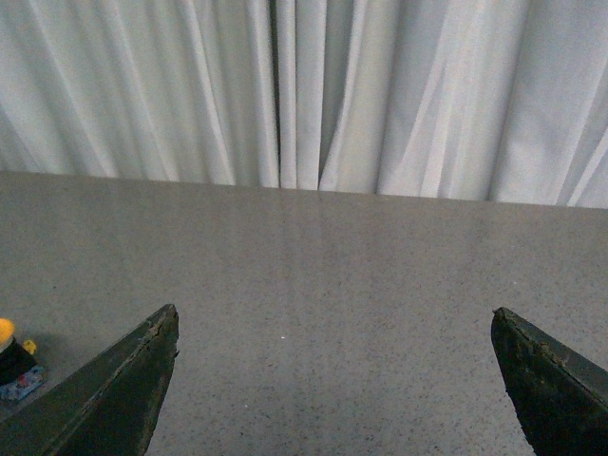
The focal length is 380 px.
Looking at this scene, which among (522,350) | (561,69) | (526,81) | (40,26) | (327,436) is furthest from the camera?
(40,26)

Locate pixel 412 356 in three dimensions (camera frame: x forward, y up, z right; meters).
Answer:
(0.367, -0.121, 0.105)

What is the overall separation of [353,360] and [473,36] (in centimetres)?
44.2

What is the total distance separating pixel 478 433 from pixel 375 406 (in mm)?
82

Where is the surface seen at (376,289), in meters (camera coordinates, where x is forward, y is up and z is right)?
(0.454, -0.068, 0.087)

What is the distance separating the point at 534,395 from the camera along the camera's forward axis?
82mm

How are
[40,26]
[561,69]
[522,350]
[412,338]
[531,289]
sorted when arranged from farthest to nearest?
[40,26] > [561,69] > [531,289] > [412,338] > [522,350]

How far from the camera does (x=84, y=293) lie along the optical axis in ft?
1.524

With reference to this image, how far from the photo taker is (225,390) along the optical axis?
339mm

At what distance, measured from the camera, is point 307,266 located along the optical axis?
49.7 centimetres

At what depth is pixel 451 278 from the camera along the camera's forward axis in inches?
18.31

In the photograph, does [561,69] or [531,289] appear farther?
[561,69]

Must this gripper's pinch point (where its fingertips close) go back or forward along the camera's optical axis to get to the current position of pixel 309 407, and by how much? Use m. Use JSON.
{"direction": "forward", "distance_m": 0.224}

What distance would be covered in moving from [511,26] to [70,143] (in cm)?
80.5

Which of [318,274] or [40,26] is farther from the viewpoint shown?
[40,26]

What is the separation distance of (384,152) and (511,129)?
0.620ft

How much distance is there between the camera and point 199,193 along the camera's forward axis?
2.292 ft

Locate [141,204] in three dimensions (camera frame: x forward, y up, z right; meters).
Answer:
(0.667, 0.049, -0.289)

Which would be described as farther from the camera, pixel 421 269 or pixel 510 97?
pixel 510 97

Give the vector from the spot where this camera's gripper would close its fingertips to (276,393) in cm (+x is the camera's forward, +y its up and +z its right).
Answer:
(23.5, -12.1, -3.2)

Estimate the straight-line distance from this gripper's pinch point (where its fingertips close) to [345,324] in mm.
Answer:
317

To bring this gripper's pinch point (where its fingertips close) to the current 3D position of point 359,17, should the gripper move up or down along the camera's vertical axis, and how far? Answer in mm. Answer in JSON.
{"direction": "up", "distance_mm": 312}

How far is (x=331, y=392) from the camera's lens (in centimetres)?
33.5

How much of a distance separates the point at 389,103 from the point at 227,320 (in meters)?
0.396

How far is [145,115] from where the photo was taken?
2.243 feet

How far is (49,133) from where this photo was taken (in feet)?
2.547

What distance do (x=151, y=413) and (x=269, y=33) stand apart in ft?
1.882
